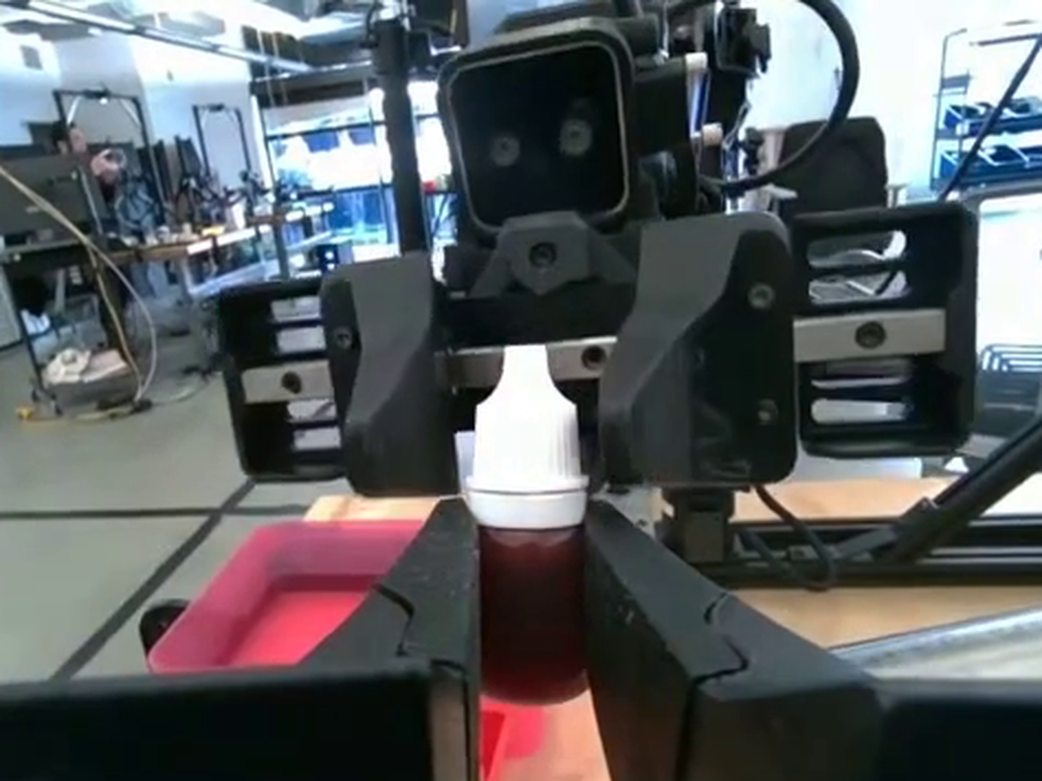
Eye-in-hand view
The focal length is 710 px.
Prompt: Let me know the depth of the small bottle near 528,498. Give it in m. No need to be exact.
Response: approximately 0.09 m

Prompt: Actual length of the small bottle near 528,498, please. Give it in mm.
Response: approximately 49 mm

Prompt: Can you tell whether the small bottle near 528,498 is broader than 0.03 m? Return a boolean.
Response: false

